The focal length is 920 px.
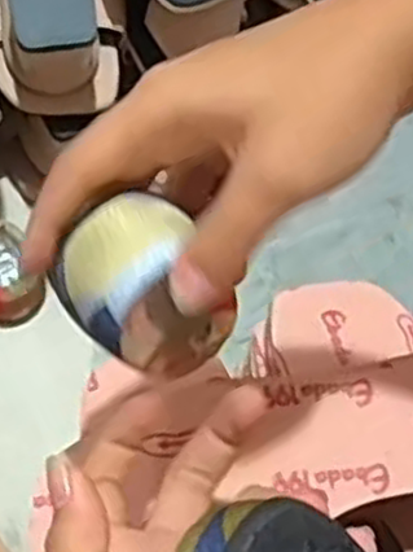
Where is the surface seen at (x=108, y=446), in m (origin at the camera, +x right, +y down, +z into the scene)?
(-0.033, 0.057, 0.309)

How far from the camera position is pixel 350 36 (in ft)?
0.832

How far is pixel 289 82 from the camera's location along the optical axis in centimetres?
25.5

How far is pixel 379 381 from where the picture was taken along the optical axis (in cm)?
40.2

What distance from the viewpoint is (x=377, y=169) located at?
2.119 ft

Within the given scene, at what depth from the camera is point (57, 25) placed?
506 millimetres

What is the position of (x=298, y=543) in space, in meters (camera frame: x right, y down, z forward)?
(0.024, 0.071, 0.248)

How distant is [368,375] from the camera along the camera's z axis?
1.322ft

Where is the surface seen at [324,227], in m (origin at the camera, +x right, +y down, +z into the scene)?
(0.079, -0.033, 0.631)

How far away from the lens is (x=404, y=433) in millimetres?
392

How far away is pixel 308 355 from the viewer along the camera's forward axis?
1.544ft

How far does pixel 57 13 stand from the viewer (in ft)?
1.667
